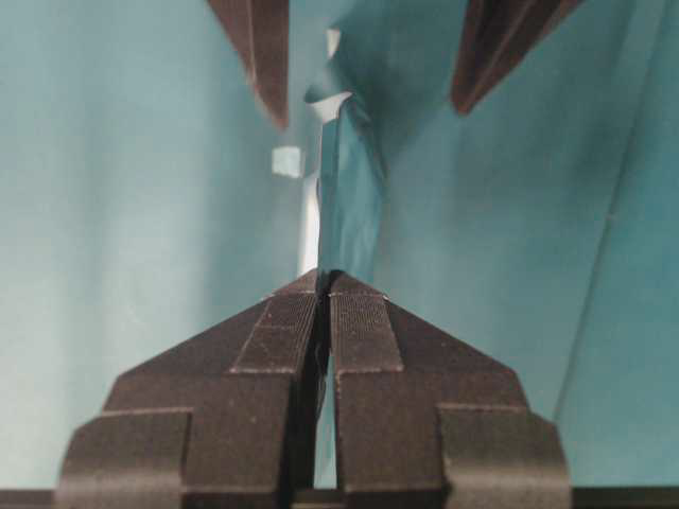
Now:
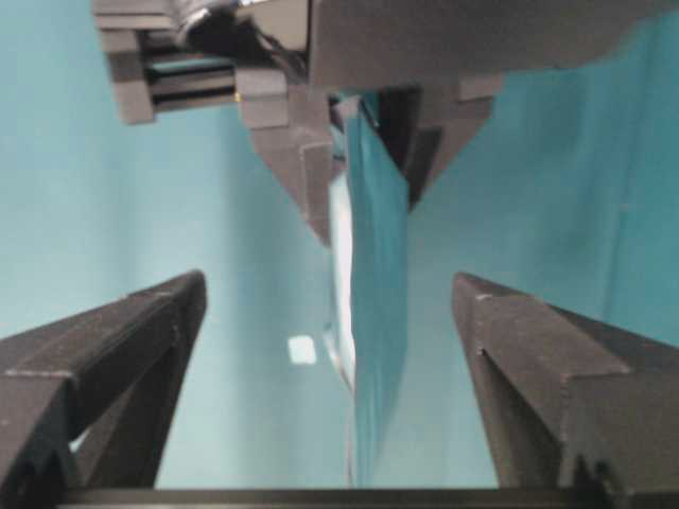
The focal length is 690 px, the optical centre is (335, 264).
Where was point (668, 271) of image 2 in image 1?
[648, 290]
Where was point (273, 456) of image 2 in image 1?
hidden
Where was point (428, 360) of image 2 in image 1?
hidden
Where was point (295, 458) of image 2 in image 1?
hidden
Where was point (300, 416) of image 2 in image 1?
hidden
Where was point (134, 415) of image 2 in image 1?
on the gripper
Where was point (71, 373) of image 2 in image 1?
on the gripper
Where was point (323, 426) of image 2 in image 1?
hidden
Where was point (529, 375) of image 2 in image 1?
on the gripper
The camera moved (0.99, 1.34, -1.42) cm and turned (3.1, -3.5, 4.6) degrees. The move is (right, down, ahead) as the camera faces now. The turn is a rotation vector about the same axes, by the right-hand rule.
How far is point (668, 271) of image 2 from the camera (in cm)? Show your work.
Same point in image 1: (648, 290)
Lens distortion: small
Corrected for the turn = (648, 290) rotated by (-3.1, 3.5, -4.6) degrees = (704, 301)
Shift in x = 704 - 668 = 36 px
Pixels from centre = 704 - 335 = 369 px
Depth = (focal length · move right - pixels from centre · move ahead) / shift = (690 · 0.99 - 369 · (-1.42)) / 36 = (683.1 - (-523.98)) / 36 = 1207.08 / 36 = 33.5 cm
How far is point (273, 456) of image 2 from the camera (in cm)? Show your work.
Same point in image 1: hidden, so can't triangulate
Estimated depth ≈ 37.4 cm
